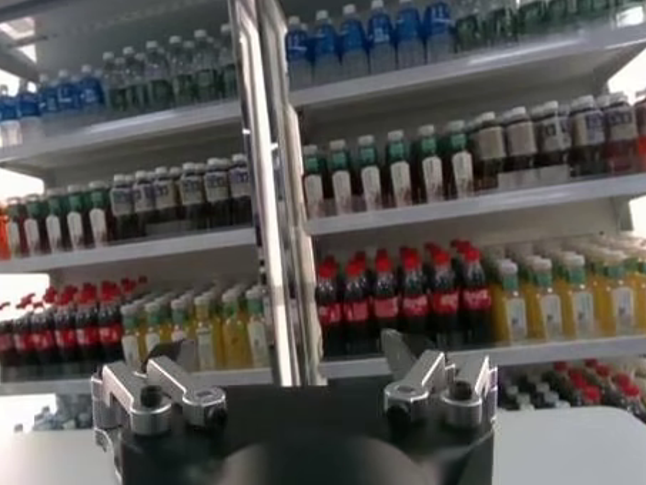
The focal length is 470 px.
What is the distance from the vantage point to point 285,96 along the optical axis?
116.5 cm

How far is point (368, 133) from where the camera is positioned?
1450mm

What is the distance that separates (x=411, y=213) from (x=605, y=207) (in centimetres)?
65.8

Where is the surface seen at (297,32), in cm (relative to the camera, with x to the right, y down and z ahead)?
(-6.5, -51.7, 116.2)

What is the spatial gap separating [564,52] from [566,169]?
27.1 centimetres

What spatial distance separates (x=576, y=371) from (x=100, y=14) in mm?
1705

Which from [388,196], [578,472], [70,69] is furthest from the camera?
[70,69]

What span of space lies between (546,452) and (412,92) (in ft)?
3.108

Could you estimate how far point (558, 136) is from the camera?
45.04 inches

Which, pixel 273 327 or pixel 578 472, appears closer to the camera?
pixel 578 472

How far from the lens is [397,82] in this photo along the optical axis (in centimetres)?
117.5

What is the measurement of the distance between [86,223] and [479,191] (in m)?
1.061

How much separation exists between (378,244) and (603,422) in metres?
0.925

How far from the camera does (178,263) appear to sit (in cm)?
153.4

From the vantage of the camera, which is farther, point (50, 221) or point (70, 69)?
point (70, 69)

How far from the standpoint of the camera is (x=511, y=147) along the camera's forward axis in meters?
1.162

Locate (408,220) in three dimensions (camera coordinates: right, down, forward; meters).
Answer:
(0.202, -0.053, 1.160)

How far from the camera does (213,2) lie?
1.408 meters

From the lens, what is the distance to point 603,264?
110.7 cm

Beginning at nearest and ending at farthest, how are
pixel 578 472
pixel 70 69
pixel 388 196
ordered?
pixel 578 472, pixel 388 196, pixel 70 69

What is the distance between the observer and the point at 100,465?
1.881 ft

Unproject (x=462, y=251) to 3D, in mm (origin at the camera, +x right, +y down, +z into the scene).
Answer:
(338, 23, 1196)
